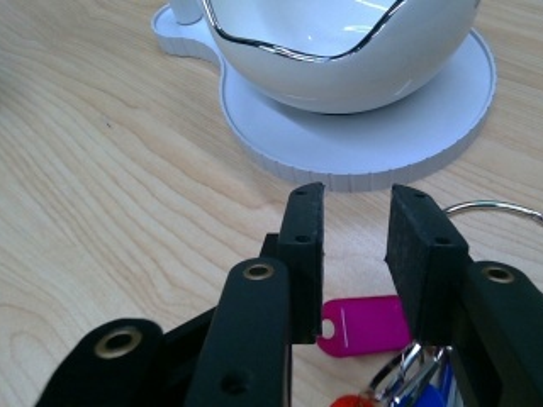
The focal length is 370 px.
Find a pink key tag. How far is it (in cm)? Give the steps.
Pixel: (363, 321)
Edge pixels: (358, 298), (365, 354)
Span in pixels = √((365 - 358)² + (354 - 298)²) = 56 px
Real span ≈ 2.1 cm
Distance = focal length · real span / span in pixels = 370 · 2.1 / 56 = 13.9 cm
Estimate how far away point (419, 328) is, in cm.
8.0
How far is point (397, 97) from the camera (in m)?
0.179
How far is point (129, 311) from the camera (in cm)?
17.3
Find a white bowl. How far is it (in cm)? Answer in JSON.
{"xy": [331, 70], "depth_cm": 15.0}
